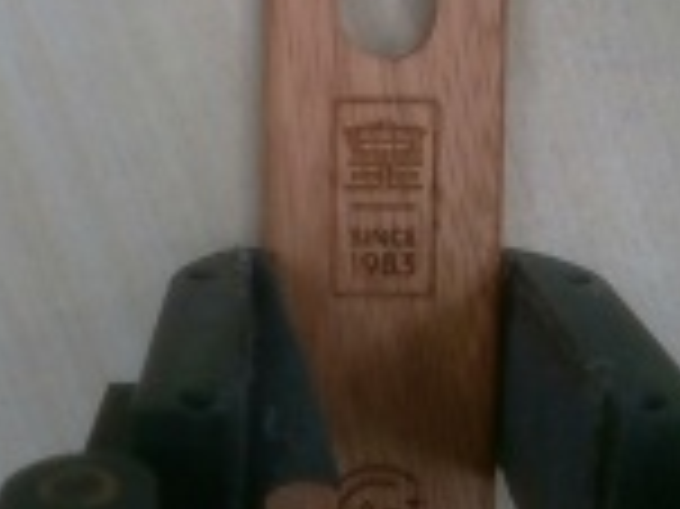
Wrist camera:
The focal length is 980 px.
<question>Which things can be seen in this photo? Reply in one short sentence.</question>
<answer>A flat wooden piece with engraved markings, two dark gripper jaws and a pale surface are in view.</answer>
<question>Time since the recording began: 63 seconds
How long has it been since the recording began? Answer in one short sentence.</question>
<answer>It has been 63 seconds since the recording began.</answer>
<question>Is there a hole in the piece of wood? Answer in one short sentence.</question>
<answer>Yes, the piece of wood has a rounded hole near the top of the photo.</answer>
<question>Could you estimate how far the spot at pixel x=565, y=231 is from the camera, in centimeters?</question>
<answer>11.4</answer>
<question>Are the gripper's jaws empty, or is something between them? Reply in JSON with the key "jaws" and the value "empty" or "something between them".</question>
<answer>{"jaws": "something between them"}</answer>
